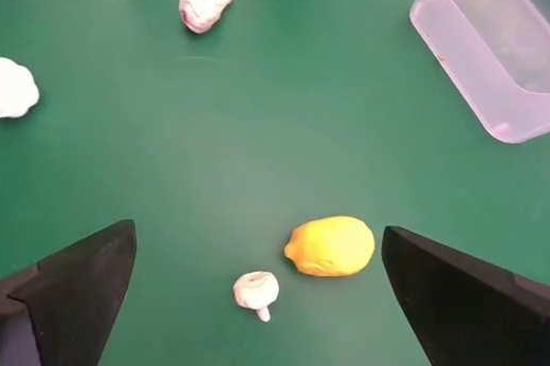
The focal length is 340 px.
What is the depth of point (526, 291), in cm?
6.6
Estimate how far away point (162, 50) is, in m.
0.366
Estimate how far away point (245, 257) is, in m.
0.301
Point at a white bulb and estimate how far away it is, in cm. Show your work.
Location: (0, 87)
Opposite edges: (0, 57), (0, 117)
Size in pixels = 117 - 57 = 60 px
Physical size: about 5.6 cm
Depth = focal length * physical size / size in pixels = 340 * 5.6 / 60 = 31.7 cm
